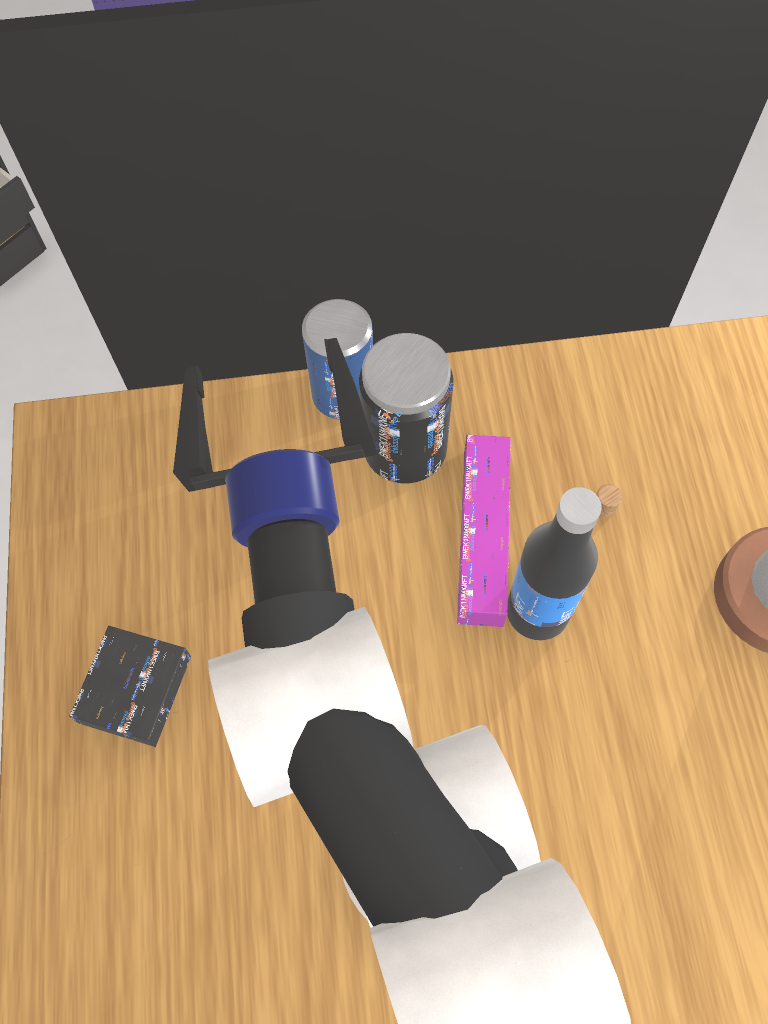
> camera distance: the can at pixel (350, 338) less than the surface at (399, 710)? (Y/N)
N
> How far does the bottle at pixel (555, 567) lie from the point of view of this shot?
75.2 centimetres
> So how far away from us is the cylinder at pixel (609, 499) in this picture?
92.5 centimetres
> Give the 3D distance separating the cylinder at pixel (609, 499) and the box at pixel (131, 686).
47.6 centimetres
> What distance separates the surface at (465, 812) from the camera?
59.7 centimetres
> what's the real distance the bottle at pixel (555, 567) to the surface at (601, 422)
28.8 centimetres
